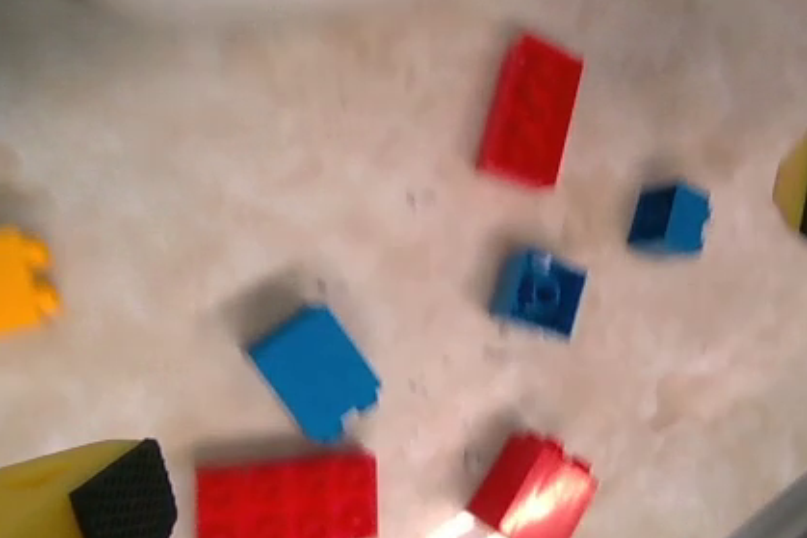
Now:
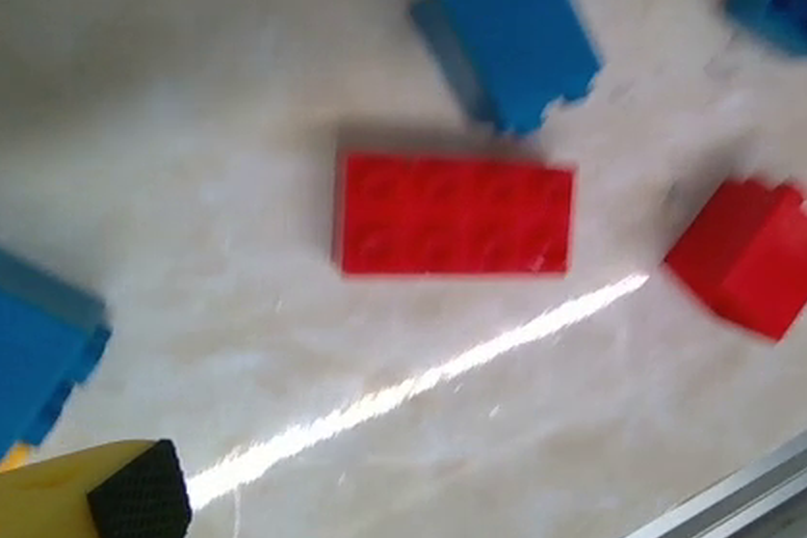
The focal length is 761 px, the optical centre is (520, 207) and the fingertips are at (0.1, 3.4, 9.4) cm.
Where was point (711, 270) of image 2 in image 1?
[497, 514]
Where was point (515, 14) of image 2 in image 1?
[310, 360]
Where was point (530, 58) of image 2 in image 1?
[323, 387]
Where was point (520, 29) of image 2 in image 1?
[315, 369]
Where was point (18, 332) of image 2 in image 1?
out of view
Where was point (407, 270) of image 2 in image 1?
out of view
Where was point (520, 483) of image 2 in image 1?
out of view
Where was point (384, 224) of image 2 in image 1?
[227, 523]
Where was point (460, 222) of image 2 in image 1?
[287, 512]
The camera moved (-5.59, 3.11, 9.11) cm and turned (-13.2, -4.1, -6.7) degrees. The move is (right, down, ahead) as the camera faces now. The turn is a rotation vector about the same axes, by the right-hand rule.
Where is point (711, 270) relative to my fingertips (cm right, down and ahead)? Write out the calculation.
In image 1: (497, 514)
Lens distortion: small
With the camera's turn undone = (497, 514) rotated by (13.2, 4.1, 6.7) degrees = (528, 323)
Shift in x = 528 - 711 = -183 px
Pixels from centre = 528 - 520 = 8 px
Depth = (focal length * move right - pixels from centre * move ahead) / shift = (761 * (-5.59) - 8 * 9.11) / (-183) = (-4253.99 - 72.88) / (-183) = -4326.87 / (-183) = 23.6 cm
Right of the camera = (x - centre x) * depth / focal length = (711 - 520) * 23.6 / 761 = 5.9 cm
Down from the camera = (y - centre y) * depth / focal length = (270 - 207) * 23.6 / 761 = 2.0 cm
From the fingertips = (right, down, depth) - fingertips = (5.9, 2.0, 23.6) - (0.1, 3.4, 9.4) = (5.8, -1.4, 14.2) cm
Would closing now pinch that exact spot? no
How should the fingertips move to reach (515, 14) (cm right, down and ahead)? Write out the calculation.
In image 1: (310, 360)
Lens distortion: small
With the camera's turn undone = (310, 360) rotated by (13.2, 4.1, 6.7) degrees = (365, 160)
Shift in x = 365 - 515 = -150 px
Pixels from centre = 365 - 520 = -155 px
Depth = (focal length * move right - pixels from centre * move ahead) / shift = (761 * (-5.59) - (-155) * 9.11) / (-150) = (-4253.99 - (-1412.05)) / (-150) = -2841.94 / (-150) = 18.9 cm
Right of the camera = (x - centre x) * depth / focal length = (515 - 520) * 18.9 / 761 = -0.1 cm
Down from the camera = (y - centre y) * depth / focal length = (14 - 207) * 18.9 / 761 = -4.8 cm
From the fingertips = (right, down, depth) - fingertips = (-0.1, -4.8, 18.9) - (0.1, 3.4, 9.4) = (-0.2, -8.2, 9.5) cm
Would closing now pinch that exact spot? no
